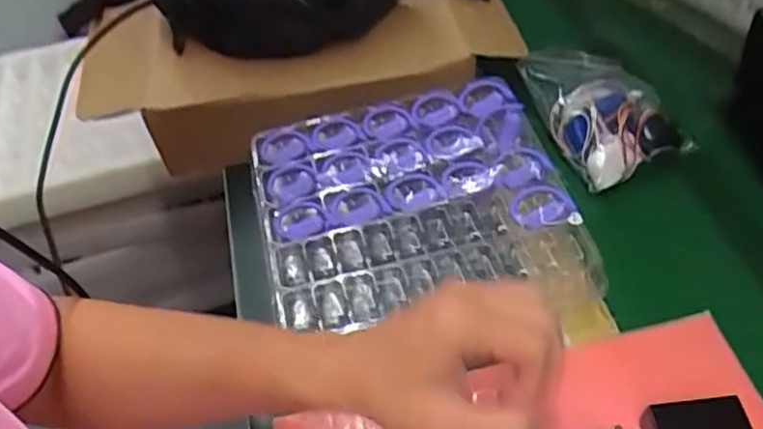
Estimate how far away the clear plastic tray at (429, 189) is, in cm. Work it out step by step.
Opposite edges: (267, 264), (579, 211)
Real size ≈ 27.0 cm
Size in pixels = sqrt((579 - 267)^2 + (264 - 211)^2) = 316 px
Focal length ≈ 650 px
Distance = focal length * real size / size in pixels = 650 * 27.0 / 316 = 55.5 cm
